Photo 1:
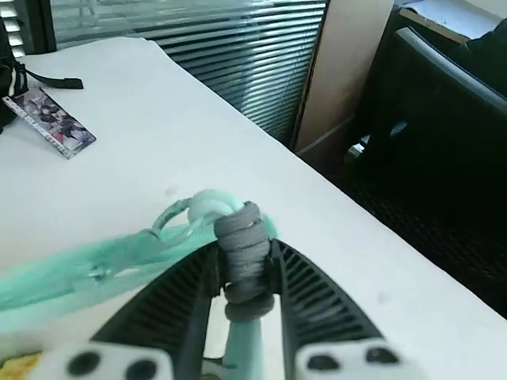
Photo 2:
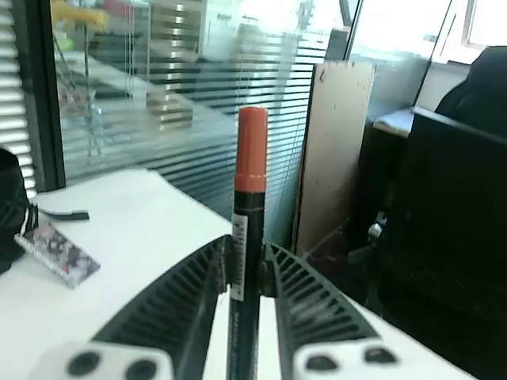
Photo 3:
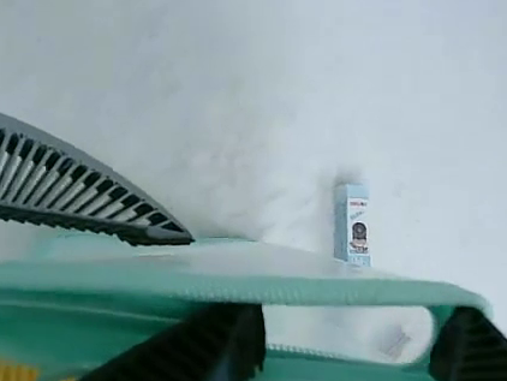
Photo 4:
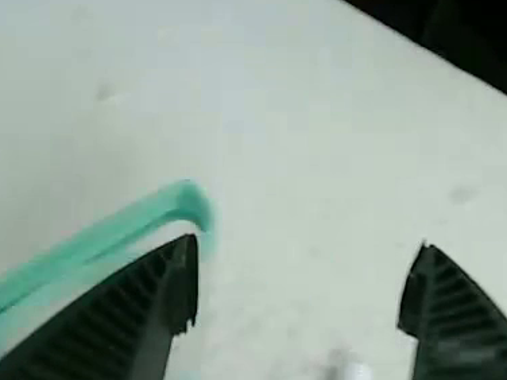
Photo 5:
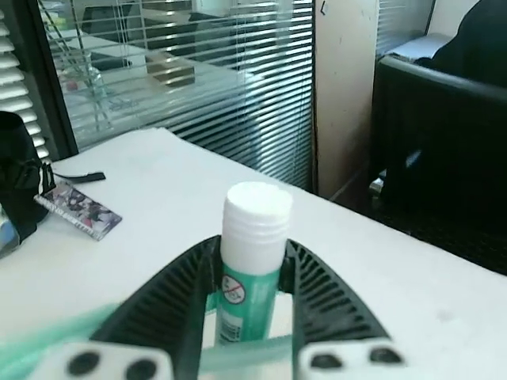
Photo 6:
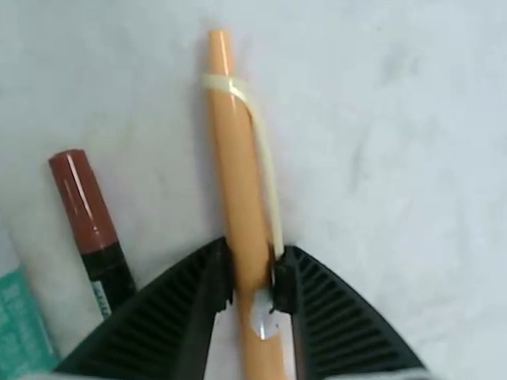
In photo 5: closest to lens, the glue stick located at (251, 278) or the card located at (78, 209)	the glue stick
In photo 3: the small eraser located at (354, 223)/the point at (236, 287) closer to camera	the point at (236, 287)
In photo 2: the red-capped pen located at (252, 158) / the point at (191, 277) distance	46 mm
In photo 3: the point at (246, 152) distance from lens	287 mm
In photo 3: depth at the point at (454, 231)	315 mm
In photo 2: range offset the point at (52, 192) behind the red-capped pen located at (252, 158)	486 mm
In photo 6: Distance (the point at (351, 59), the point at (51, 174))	85 mm
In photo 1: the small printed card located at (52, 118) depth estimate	465 mm
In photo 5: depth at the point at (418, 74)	523 mm
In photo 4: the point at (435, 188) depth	441 mm
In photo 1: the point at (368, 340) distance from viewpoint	87 mm
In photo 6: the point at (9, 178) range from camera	123 mm
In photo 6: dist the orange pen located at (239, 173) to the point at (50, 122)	51 mm
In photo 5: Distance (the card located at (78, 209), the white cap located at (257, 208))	412 mm
